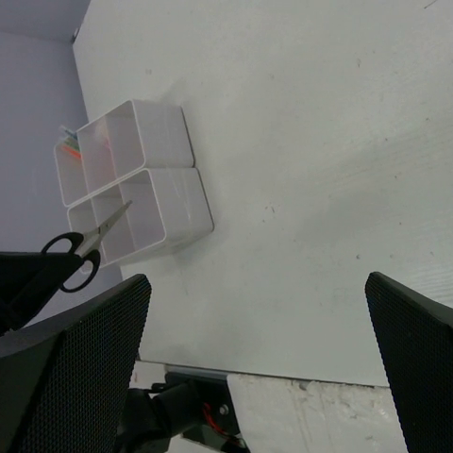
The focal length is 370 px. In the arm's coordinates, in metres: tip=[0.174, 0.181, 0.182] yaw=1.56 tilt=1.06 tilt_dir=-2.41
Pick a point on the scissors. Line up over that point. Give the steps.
Scissors: at (85, 243)
Spot straight below the gripper: (450, 229)
Offset right in the image ≈ -0.282 m
Offset up in the image ≈ -0.032 m
Image right, in the arm's axes = (cos(yaw), sin(yaw)) = (cos(1.56), sin(1.56)) = (0.011, 1.000)
Image up, in the arm's axes = (-sin(yaw), cos(yaw)) = (-1.000, 0.011)
Move = offset right × image right + offset up × image up = -0.282 × (0.011, 1.000) + (-0.032) × (-1.000, 0.011) = (0.029, -0.282) m
New position = tip + move = (0.174, 0.181) + (0.029, -0.282) = (0.203, -0.101) m
Length of the move = √(0.029² + (-0.282)²) = 0.283 m
Lined up already (within 0.02 m)? 0.283 ≥ 0.02, so no
